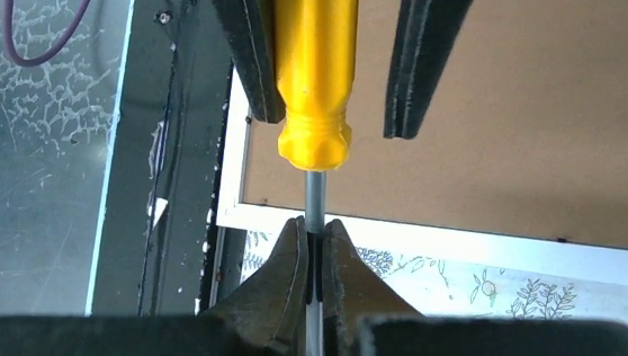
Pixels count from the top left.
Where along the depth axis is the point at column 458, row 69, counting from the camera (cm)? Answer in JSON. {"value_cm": 28.8}
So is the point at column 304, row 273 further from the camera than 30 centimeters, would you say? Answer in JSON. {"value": false}
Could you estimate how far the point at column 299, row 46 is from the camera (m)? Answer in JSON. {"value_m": 0.093}
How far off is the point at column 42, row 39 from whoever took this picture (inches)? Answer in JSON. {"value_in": 20.2}
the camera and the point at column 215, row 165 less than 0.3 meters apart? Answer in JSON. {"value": false}
